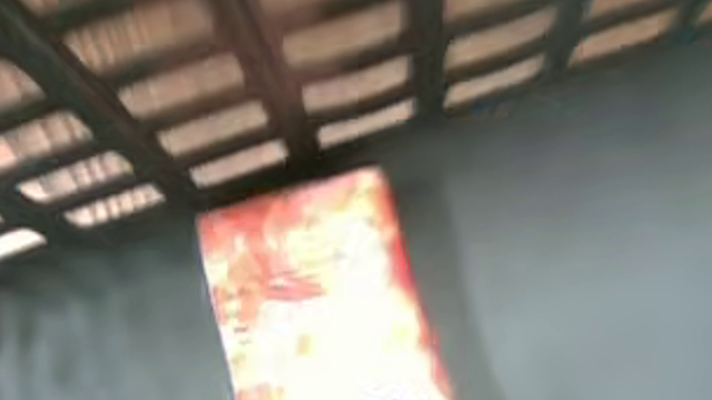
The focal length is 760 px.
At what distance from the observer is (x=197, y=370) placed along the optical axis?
22.2 cm

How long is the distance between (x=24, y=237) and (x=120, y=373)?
48 mm

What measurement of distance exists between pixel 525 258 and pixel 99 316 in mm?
127

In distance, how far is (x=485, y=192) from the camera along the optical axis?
8.86 inches

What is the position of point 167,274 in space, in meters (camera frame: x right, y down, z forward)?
(-0.056, 0.022, 0.226)

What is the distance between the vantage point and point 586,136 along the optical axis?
0.225m

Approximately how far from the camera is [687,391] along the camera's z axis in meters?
0.209

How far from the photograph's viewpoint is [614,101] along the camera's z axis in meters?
0.225

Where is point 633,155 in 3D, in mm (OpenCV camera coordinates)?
(82, -13, 223)

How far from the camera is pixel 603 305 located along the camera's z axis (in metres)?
0.217

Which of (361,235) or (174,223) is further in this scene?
(174,223)

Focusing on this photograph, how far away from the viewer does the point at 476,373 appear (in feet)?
0.706

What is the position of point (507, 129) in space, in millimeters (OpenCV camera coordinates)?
(45, -21, 227)

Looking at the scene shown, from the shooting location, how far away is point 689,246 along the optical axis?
0.218 metres

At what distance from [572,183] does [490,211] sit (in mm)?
25

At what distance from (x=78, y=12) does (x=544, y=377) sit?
15.4 cm

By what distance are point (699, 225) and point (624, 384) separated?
51 millimetres

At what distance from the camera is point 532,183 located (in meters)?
0.225
